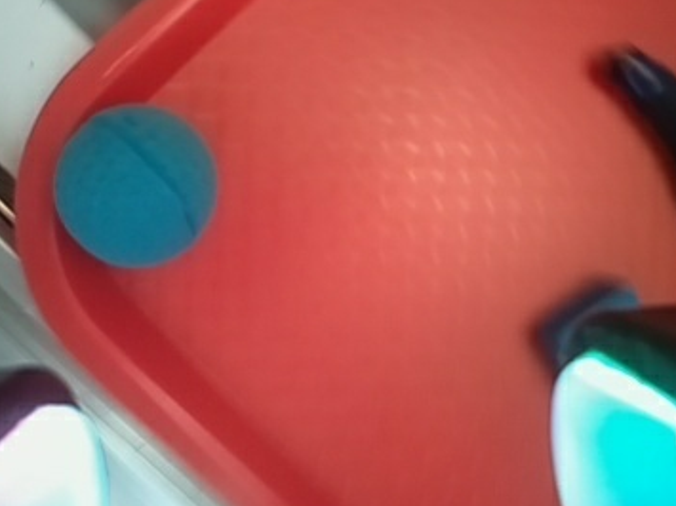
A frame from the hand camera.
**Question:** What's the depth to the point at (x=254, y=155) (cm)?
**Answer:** 18.7

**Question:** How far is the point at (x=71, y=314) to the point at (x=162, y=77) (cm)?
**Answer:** 7.2

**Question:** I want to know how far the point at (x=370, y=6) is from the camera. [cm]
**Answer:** 18.7

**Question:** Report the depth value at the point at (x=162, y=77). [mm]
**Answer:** 179

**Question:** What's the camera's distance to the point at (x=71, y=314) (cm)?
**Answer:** 17.0

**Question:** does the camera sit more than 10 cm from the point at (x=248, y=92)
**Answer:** Yes

